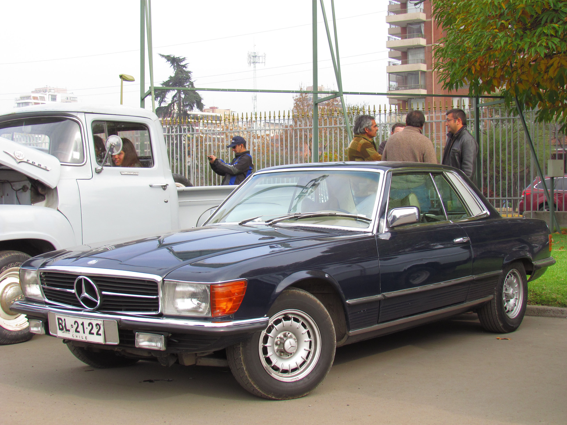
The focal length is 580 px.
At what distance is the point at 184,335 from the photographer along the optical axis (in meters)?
3.33

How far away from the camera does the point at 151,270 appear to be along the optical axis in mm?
3447

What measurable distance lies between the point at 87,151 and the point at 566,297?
536cm

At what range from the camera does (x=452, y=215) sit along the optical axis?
505 centimetres

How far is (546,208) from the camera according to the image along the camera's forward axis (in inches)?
498

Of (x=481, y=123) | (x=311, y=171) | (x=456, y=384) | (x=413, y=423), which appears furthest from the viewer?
(x=481, y=123)

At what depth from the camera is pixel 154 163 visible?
6727 mm

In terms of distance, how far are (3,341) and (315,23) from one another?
8151 mm

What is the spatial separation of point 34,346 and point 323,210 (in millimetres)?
2908

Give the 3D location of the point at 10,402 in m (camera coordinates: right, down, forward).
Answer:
(-1.73, 1.20, 3.69)

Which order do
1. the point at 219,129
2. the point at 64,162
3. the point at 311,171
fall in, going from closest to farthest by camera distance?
the point at 311,171
the point at 64,162
the point at 219,129

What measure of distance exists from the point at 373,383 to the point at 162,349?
1.55 meters

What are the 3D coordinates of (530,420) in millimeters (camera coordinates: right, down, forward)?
(1422, 1198, 3348)

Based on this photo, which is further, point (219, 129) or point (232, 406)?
point (219, 129)

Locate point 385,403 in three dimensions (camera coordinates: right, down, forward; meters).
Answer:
(0.63, 1.19, 3.63)

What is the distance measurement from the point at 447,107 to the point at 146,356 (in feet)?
35.3

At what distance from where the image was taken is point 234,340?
334 centimetres

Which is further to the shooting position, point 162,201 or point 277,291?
point 162,201

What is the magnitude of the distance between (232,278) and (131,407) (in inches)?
41.9

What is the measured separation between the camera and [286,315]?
142 inches

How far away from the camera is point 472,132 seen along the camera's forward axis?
41.0 feet

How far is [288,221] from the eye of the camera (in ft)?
14.8

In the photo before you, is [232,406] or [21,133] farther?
[21,133]
